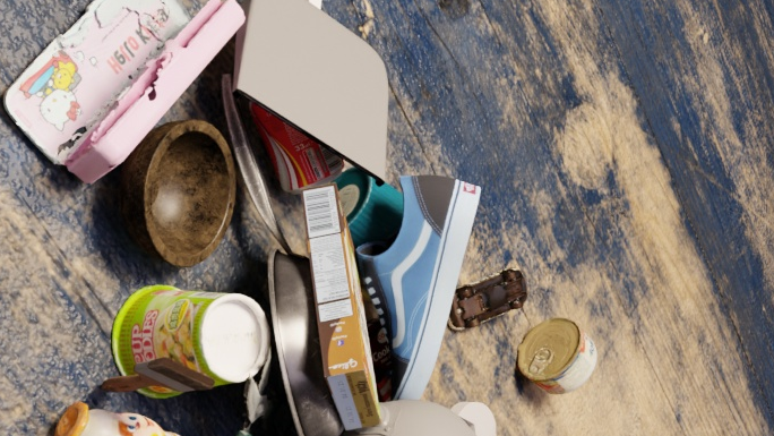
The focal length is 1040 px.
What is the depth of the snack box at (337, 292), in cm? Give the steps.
Endpoints: (320, 186), (357, 429)
Real span ≈ 21.1 cm
Apparent span = √((357 - 320)² + (429 - 186)²) = 246 px
Depth = focal length × real span / apparent span = 1040 × 21.1 / 246 = 89.2 cm
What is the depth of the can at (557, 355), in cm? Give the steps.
Endpoints: (517, 355), (598, 355)
Real span ≈ 9.5 cm
Apparent span = 598 - 517 = 81 px
Depth = focal length × real span / apparent span = 1040 × 9.5 / 81 = 122.0 cm
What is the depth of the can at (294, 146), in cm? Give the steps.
Endpoints: (249, 107), (344, 170)
Real span ≈ 10.7 cm
Apparent span = √((344 - 249)² + (170 - 107)²) = 114 px
Depth = focal length × real span / apparent span = 1040 × 10.7 / 114 = 97.6 cm
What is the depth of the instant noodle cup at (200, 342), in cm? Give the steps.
Endpoints: (112, 325), (270, 342)
Real span ≈ 13.1 cm
Apparent span = √((270 - 112)² + (342 - 325)²) = 159 px
Depth = focal length × real span / apparent span = 1040 × 13.1 / 159 = 85.7 cm
